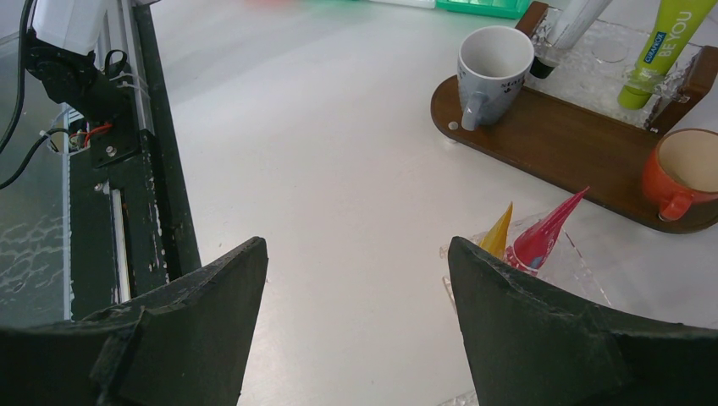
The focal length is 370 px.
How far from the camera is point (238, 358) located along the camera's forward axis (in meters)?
0.11

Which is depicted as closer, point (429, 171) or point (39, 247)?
point (429, 171)

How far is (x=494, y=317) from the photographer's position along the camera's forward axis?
0.10 m

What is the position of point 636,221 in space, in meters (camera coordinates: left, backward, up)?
(-0.272, -0.358, -0.018)

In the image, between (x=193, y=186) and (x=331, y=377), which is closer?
(x=331, y=377)

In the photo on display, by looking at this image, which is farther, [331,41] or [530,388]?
[331,41]

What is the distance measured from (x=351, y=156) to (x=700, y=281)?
0.37m

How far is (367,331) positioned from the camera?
363 mm

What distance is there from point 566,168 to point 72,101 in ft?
2.01

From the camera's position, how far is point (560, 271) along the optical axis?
0.36m

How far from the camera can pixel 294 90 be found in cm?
51.4

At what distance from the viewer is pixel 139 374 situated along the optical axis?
0.06m

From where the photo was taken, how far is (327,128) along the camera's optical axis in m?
0.48

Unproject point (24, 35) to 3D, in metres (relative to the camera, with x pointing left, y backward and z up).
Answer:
(0.377, -0.405, 0.187)

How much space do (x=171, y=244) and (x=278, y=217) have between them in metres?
0.14

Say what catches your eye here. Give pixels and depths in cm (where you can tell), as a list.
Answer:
- grey mug (494, 71)
- tray (576, 144): 38.9 cm
- red tube (545, 233): 24.6 cm

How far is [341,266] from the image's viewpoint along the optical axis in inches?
15.56

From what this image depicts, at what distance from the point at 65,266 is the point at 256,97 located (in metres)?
0.32
